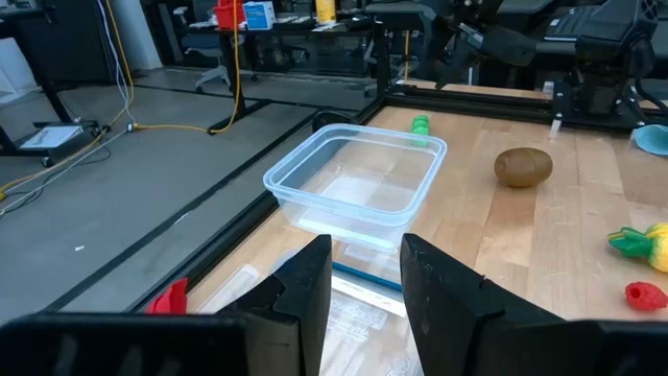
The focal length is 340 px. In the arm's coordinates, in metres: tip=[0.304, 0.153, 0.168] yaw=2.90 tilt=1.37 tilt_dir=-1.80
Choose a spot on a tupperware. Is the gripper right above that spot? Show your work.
Tupperware: at (355, 188)
Going straight down, the gripper lands: below the image
Gap right in the image ~ 0.004 m
Gap up in the image ~ 0.303 m
Image right, in the arm's axes = (cos(yaw), sin(yaw)) = (cos(2.90), sin(2.90)) = (-0.971, 0.239)
Image up, in the arm's axes = (-sin(yaw), cos(yaw)) = (-0.239, -0.971)
Move = gap right * image right + gap up * image up = 0.004 * (-0.971, 0.239) + 0.303 * (-0.239, -0.971) = (-0.076, -0.293) m
New position = tip + move = (0.304, 0.153) + (-0.076, -0.293) = (0.228, -0.140) m
Length of the move = sqrt((-0.076)**2 + (-0.293)**2) = 0.303 m
Lined up (within 0.02 m)? 0.303 >= 0.02, so no
